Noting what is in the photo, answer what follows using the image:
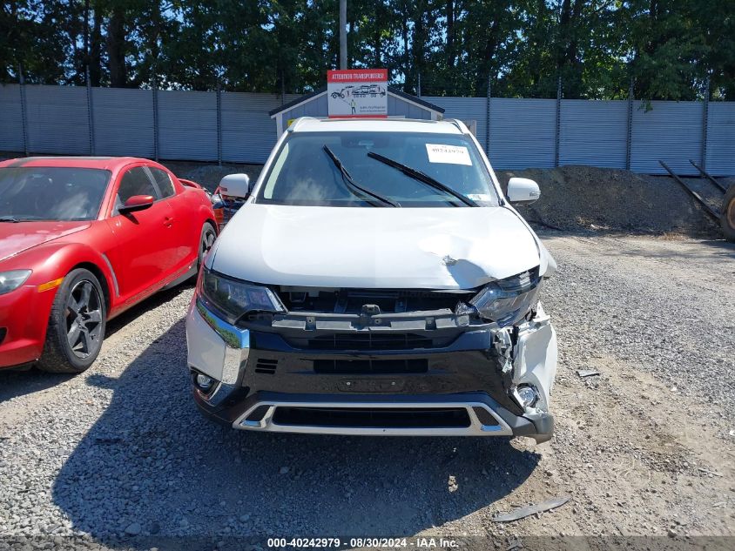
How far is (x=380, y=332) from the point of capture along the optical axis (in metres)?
2.96

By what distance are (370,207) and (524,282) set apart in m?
1.27

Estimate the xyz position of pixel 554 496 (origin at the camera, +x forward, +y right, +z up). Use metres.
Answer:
(3.27, 0.99, -1.17)

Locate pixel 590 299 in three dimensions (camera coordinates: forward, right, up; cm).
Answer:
(706, 255, -28)

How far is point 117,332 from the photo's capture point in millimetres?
5799

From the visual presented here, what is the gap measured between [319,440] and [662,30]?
21238 mm

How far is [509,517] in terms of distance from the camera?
308cm

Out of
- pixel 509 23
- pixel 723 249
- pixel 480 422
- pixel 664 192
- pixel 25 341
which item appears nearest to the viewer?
pixel 480 422

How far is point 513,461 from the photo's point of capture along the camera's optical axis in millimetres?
3598

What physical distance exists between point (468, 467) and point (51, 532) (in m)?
2.15

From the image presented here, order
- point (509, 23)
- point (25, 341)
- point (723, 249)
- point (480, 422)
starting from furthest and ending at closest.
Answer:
point (509, 23) > point (723, 249) > point (25, 341) > point (480, 422)

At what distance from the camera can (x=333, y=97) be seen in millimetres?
14937

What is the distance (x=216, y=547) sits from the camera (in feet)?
9.23

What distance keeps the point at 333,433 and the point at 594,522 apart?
4.48 ft

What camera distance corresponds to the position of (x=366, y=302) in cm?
313

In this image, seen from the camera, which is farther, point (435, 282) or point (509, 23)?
point (509, 23)

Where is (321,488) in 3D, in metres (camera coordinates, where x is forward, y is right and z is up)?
(3.32, -0.25, -1.14)

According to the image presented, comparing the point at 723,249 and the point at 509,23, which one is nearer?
the point at 723,249

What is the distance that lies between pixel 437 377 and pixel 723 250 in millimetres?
11612

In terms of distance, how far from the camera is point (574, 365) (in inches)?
198

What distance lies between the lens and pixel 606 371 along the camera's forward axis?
4892 mm

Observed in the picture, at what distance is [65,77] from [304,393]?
79.3 ft

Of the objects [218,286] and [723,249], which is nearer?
[218,286]
